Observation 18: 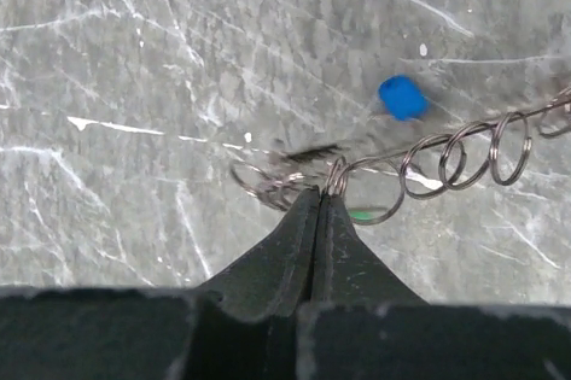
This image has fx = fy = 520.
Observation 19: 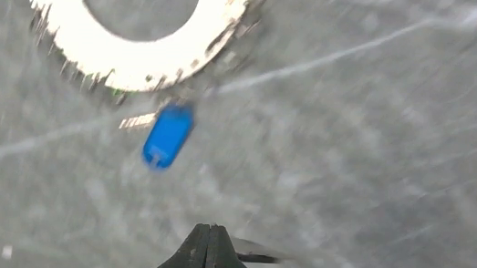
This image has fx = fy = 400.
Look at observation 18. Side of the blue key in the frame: right.
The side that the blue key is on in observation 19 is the left.
